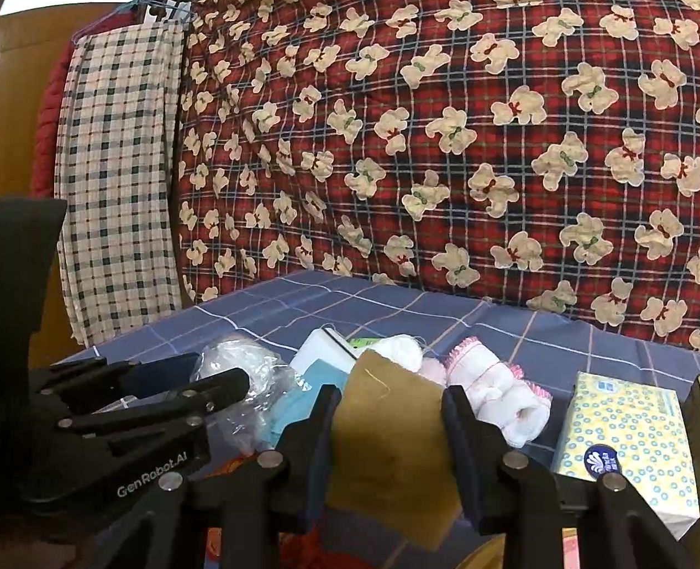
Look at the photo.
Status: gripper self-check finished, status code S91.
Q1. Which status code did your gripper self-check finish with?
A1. The gripper self-check finished with status code S91.

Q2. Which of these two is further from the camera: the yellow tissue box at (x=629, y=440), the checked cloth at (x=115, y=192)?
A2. The checked cloth.

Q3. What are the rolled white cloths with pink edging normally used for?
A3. Wiping or drying things

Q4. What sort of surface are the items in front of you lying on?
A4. A blue checked cloth

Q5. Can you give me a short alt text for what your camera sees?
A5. Black robot grippers reach over a cluttered surface with cloths and a patterned pack, in front of a teddy bear curtain.

